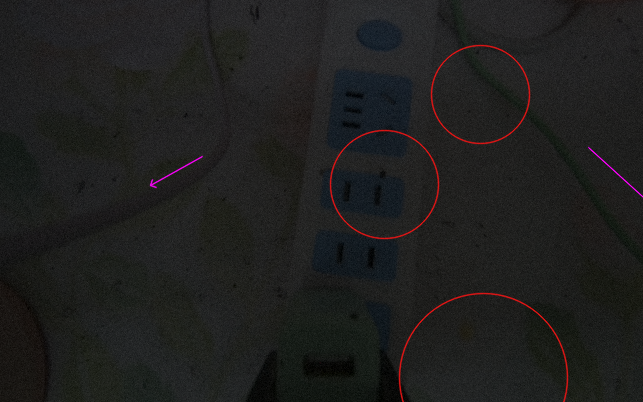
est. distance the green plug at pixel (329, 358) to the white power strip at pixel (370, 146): 7.8 cm
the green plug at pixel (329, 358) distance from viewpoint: 7.7 cm
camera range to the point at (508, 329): 14.3 cm
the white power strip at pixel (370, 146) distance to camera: 12.5 cm
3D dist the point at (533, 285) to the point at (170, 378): 18.2 cm
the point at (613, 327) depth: 14.3 cm
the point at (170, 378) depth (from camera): 14.4 cm
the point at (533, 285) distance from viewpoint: 14.6 cm
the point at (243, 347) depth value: 14.5 cm
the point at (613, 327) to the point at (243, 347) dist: 18.1 cm
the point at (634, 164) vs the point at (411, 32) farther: The point at (634, 164)
